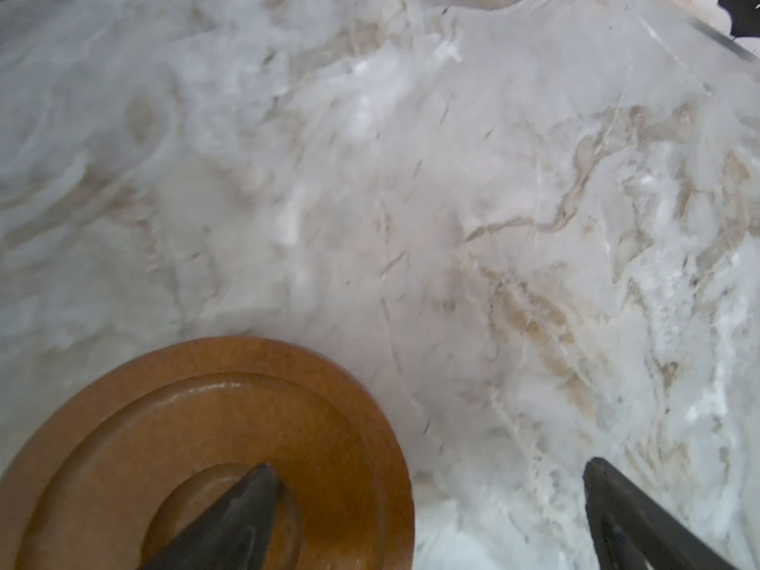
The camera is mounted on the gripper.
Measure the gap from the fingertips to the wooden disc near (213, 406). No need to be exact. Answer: 7 cm
